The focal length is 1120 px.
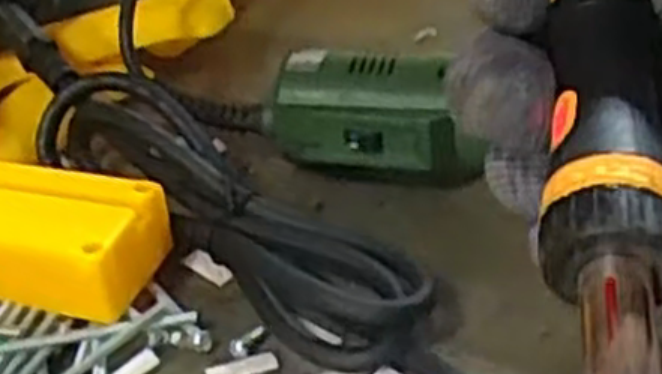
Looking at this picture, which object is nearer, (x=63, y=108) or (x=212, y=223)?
(x=212, y=223)

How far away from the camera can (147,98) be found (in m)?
0.383

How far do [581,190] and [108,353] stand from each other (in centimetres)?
18.0

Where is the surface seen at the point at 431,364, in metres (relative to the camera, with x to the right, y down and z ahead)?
(0.028, 0.049, 0.316)

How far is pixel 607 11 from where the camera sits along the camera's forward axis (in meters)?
0.222

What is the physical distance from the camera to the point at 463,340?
323mm

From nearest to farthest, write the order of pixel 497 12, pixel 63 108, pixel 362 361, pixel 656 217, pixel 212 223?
1. pixel 656 217
2. pixel 497 12
3. pixel 362 361
4. pixel 212 223
5. pixel 63 108

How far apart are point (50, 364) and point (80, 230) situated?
0.134 ft

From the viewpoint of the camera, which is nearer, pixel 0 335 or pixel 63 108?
pixel 0 335

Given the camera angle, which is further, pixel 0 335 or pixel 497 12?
pixel 0 335

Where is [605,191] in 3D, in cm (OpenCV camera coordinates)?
(4.6, 0.1, 18.8)

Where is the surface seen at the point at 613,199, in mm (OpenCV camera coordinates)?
(47, 2, 187)

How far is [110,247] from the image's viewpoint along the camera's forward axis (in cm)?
32.5

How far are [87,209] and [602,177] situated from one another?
191 mm

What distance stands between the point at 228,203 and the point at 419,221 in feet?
0.211

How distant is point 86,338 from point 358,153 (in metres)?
0.108

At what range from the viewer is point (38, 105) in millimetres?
405

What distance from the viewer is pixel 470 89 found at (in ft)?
0.740

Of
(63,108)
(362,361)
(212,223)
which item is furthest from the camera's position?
(63,108)

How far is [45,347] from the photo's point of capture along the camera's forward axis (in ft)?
1.084

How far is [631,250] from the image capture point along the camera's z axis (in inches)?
7.32

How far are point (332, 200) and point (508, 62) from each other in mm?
169

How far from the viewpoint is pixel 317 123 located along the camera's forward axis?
0.373m
